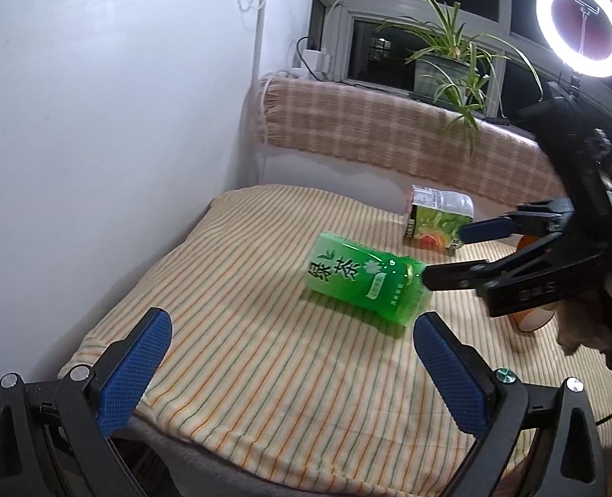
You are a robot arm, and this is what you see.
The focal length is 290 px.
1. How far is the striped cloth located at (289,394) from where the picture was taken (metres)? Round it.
Seen from the camera, the striped cloth located at (289,394) lies at a depth of 0.20 m.
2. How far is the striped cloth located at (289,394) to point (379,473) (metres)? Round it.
Going straight from the striped cloth located at (289,394) to point (379,473) covers 0.09 m.
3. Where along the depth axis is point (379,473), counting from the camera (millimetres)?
The distance between the lens and point (379,473) is 156 mm.
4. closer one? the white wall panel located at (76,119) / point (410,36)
The white wall panel located at (76,119) and point (410,36) differ in depth, and the closer of them is the white wall panel located at (76,119).
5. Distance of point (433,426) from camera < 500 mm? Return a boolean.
True
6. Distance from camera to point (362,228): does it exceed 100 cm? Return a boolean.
False
